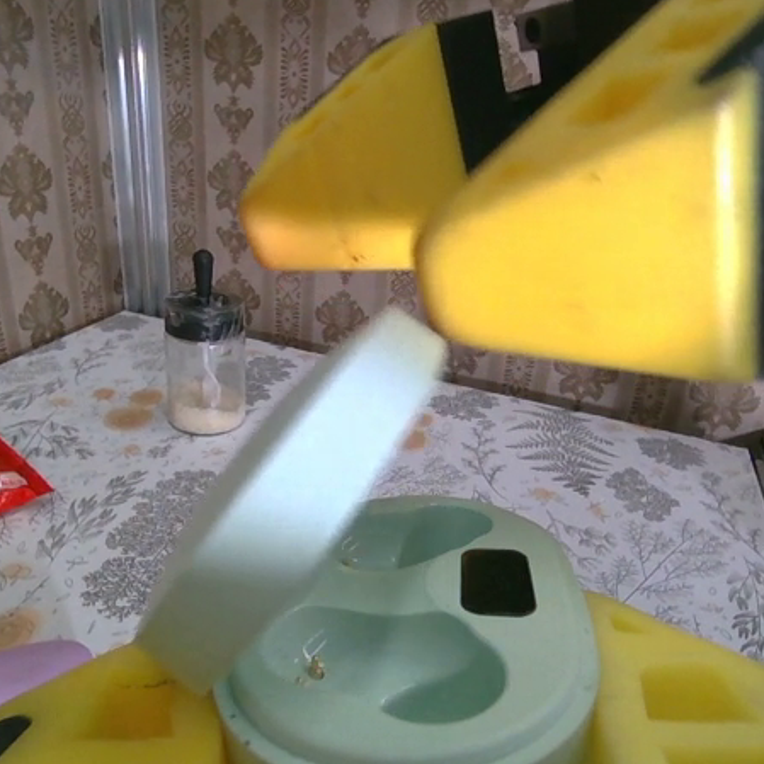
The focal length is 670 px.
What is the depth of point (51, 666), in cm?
31.0
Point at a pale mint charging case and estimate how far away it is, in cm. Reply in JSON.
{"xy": [390, 649], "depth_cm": 6.3}
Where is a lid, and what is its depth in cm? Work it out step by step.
Position in the image: (201, 315)
Opposite edges: (205, 250), (205, 341)
Size in pixels = 341 - 250 = 91 px
Actual size ≈ 7.0 cm
Distance from the camera = focal length · actual size / size in pixels = 670 · 7.0 / 91 = 51.5 cm
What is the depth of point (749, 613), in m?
0.427
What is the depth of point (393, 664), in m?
0.062
